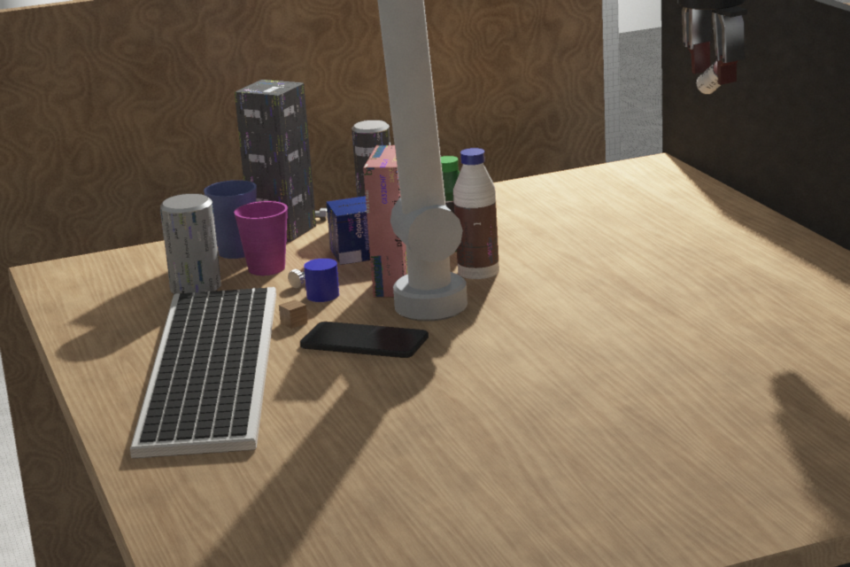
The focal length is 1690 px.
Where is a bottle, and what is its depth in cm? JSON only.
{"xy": [476, 218], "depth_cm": 214.8}
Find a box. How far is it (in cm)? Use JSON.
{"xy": [380, 223], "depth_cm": 210.2}
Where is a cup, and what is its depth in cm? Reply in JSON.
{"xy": [225, 213], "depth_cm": 227.3}
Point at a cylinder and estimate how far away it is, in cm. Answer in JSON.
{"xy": [321, 280], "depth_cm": 212.6}
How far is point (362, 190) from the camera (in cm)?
240.6
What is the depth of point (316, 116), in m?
2.685
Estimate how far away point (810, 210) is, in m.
2.264
